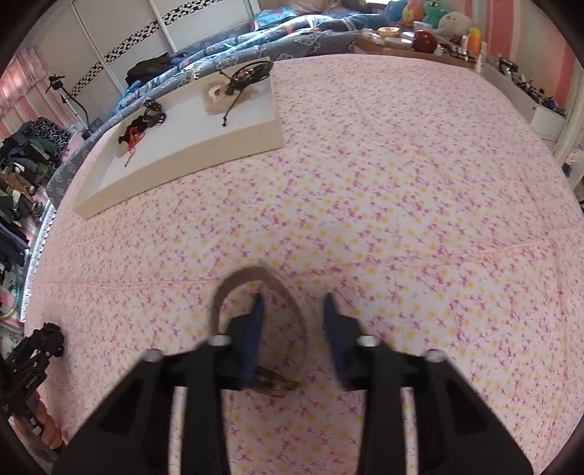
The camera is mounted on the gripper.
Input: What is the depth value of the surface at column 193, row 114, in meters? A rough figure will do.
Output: It's roughly 0.29 m from the lens.
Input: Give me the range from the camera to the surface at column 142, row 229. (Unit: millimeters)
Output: That's 198 mm.
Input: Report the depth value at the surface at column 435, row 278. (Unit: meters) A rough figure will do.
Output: Approximately 0.12 m.
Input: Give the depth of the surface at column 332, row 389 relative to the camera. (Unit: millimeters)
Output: I'd say 107 mm.
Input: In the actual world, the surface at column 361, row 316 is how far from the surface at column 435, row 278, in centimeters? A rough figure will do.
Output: My estimate is 6 cm.
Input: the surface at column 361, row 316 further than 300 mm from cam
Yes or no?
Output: No
